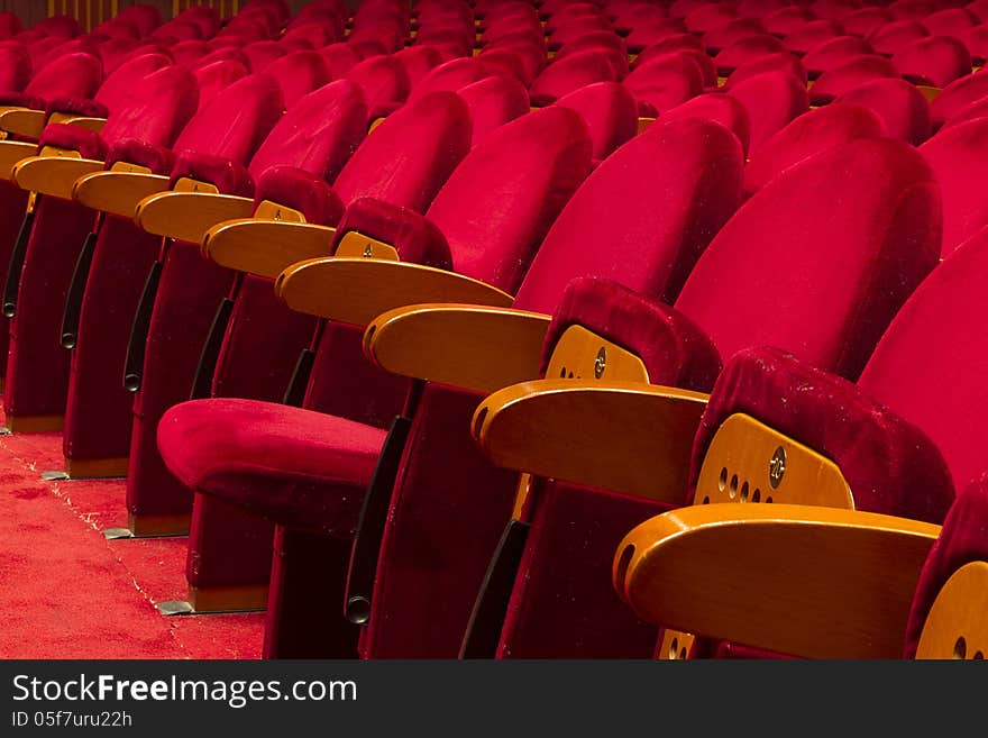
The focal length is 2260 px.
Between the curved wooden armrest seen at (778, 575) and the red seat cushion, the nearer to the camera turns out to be the curved wooden armrest.
